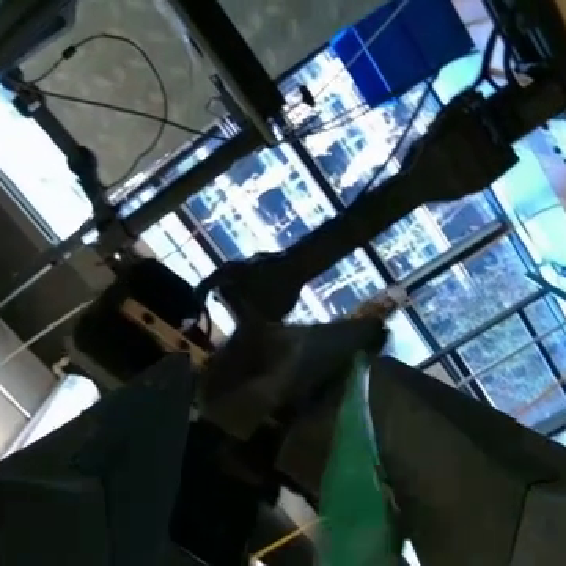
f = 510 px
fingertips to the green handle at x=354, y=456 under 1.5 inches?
yes

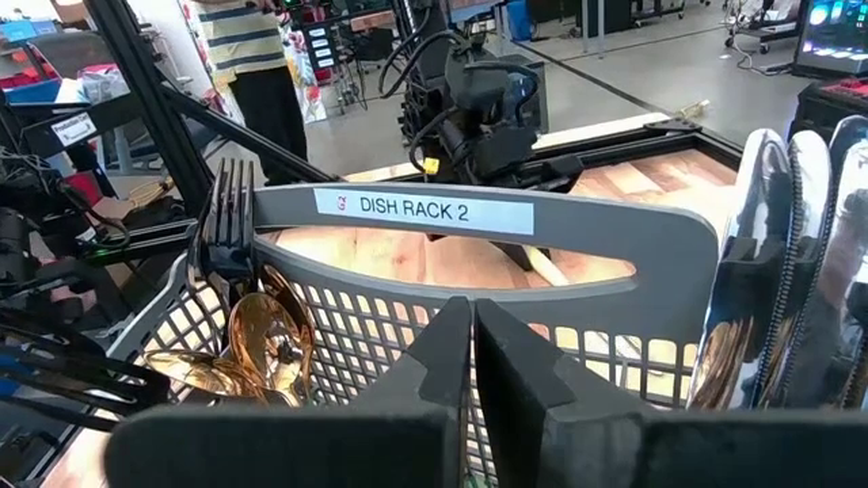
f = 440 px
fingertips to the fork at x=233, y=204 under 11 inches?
yes

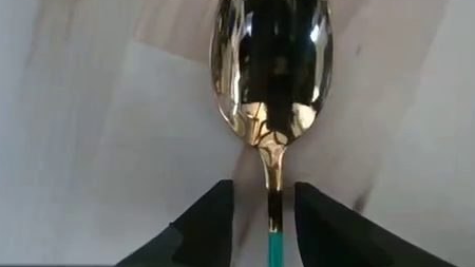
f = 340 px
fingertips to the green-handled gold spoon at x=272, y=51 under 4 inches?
yes

